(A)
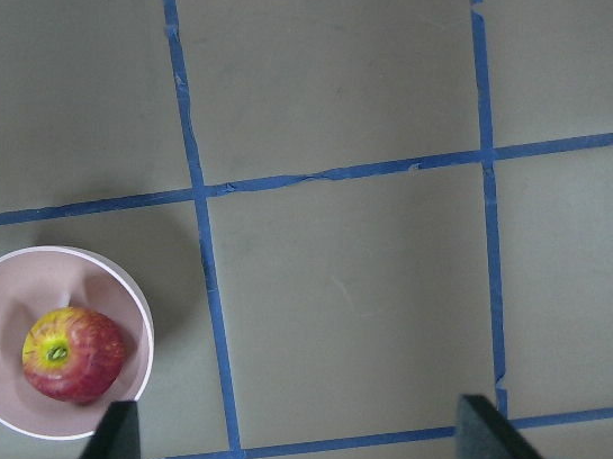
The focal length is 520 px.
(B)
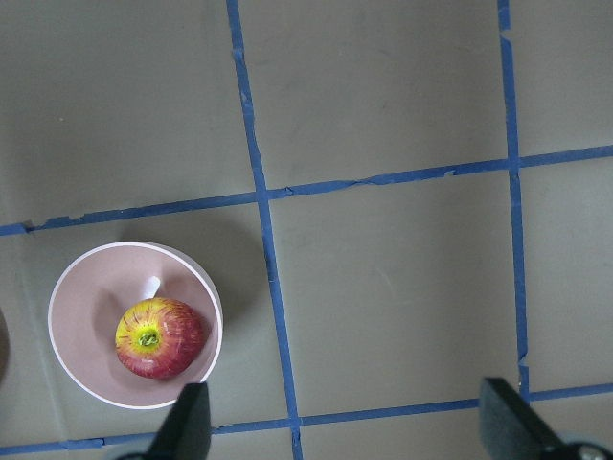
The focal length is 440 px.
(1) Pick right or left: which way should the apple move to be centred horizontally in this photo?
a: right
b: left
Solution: a: right
